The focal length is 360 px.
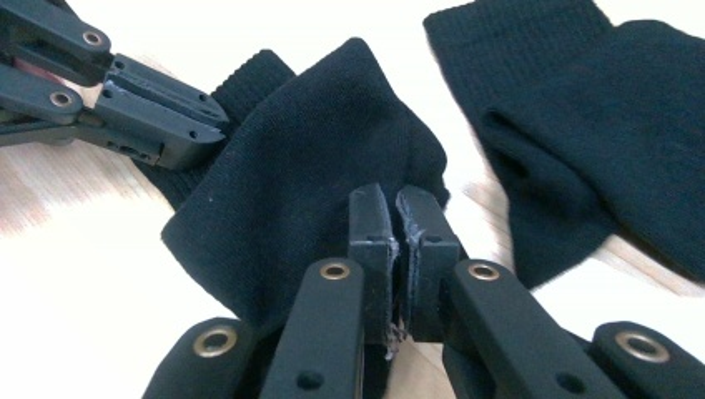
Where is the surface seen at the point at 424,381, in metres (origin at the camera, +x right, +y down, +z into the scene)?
(0.021, 0.051, 0.101)

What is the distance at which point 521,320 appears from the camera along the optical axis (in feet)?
0.18

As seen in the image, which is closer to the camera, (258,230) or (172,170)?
(258,230)

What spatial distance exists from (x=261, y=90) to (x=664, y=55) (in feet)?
0.52

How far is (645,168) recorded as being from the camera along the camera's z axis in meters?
0.13

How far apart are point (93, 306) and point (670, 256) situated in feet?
0.66

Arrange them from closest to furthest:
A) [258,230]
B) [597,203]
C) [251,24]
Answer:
[258,230], [597,203], [251,24]

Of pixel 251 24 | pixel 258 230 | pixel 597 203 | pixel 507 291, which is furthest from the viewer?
pixel 251 24

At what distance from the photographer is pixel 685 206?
0.399 ft

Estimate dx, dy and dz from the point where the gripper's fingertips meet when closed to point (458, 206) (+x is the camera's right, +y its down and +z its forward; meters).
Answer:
(0.030, -0.006, 0.019)

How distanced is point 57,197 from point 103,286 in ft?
0.16

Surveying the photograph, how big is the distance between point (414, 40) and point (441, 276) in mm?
125

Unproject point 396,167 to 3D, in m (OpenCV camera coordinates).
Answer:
(0.013, -0.009, 0.103)

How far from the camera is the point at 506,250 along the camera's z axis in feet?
0.41

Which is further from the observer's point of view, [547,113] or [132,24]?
[132,24]

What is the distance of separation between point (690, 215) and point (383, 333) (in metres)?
0.12

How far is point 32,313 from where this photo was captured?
0.13m

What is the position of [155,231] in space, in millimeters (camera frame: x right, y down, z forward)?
(-77, 12, 142)

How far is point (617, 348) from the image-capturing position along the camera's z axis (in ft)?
0.18

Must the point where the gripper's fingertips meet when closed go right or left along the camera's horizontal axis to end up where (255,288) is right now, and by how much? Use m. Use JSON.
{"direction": "left", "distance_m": 0.037}

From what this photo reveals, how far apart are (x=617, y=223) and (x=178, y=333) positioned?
0.16m

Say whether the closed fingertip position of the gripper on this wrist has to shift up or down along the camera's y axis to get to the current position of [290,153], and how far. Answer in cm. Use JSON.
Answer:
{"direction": "up", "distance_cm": 2.2}

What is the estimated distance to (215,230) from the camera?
10.1 centimetres

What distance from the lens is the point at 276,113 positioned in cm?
10.2

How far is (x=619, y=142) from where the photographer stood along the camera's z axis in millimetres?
132

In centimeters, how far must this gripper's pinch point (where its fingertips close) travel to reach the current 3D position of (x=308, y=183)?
2.6
